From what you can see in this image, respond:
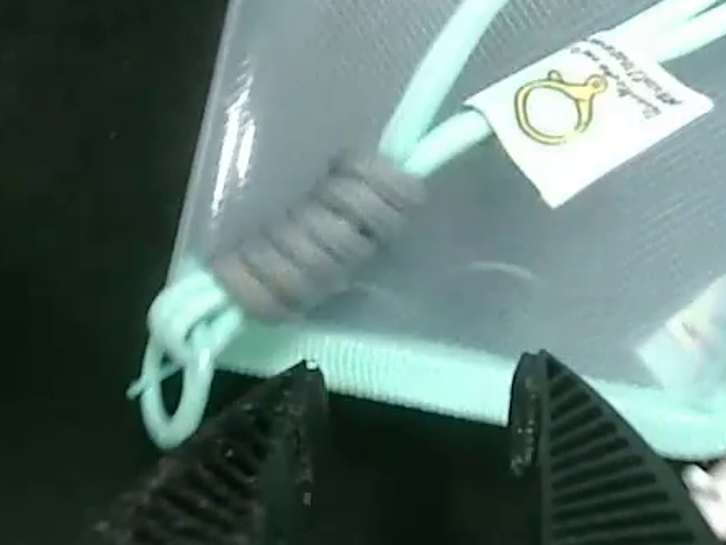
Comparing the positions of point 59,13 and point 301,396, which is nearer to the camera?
point 301,396

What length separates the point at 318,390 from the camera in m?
0.127

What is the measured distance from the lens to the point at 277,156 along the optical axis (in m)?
0.160

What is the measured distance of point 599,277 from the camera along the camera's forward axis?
0.167m

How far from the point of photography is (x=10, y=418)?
6.22 inches

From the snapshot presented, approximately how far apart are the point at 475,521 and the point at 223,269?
3.19 inches

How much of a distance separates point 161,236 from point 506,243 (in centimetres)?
7.5

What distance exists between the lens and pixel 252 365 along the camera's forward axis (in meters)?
0.154

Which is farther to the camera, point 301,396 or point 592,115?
point 592,115

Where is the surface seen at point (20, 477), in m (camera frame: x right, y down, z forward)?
(-0.072, 0.043, 0.159)

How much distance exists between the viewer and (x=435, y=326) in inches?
6.47

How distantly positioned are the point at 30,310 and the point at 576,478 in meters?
0.116

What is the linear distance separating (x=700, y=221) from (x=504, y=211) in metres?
0.046

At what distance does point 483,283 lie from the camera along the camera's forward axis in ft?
0.541

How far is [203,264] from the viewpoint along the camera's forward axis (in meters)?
0.160

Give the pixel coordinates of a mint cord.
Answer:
[435, 77]

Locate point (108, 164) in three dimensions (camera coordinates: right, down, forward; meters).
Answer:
(-0.053, -0.022, 0.157)
